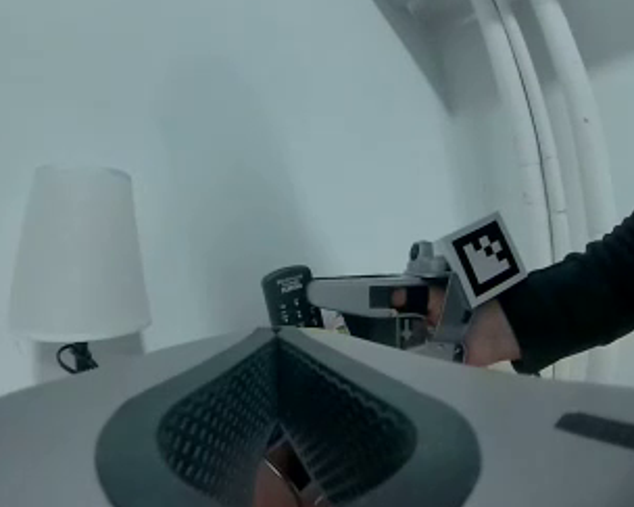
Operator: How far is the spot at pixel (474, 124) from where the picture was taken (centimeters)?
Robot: 113.6 centimeters from the camera.
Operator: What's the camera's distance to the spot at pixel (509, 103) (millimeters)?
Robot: The spot at pixel (509, 103) sits about 835 millimeters away.
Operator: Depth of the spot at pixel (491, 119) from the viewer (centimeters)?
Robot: Somewhere near 108.5 centimeters.
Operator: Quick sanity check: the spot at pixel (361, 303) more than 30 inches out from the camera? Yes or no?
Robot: No.
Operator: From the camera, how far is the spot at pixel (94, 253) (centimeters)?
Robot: About 26.9 centimeters from the camera.
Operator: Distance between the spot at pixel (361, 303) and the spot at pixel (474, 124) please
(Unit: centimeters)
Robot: About 117.3 centimeters apart.
